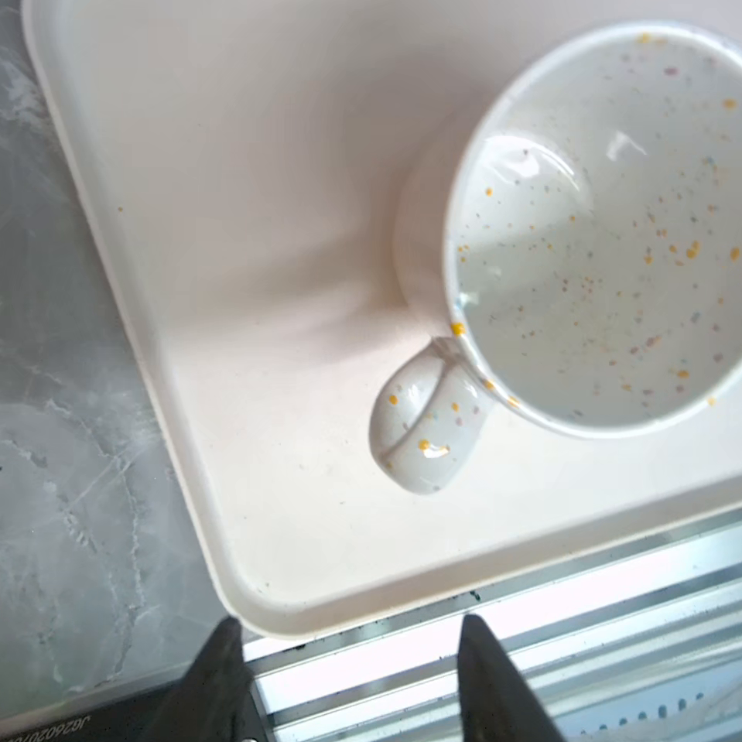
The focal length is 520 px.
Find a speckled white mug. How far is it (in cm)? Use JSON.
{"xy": [605, 209], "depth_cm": 20.1}
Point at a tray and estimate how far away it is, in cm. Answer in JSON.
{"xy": [259, 41], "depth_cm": 19.1}
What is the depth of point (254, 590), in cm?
23.4
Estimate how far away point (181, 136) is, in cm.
19.5
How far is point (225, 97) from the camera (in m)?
0.194
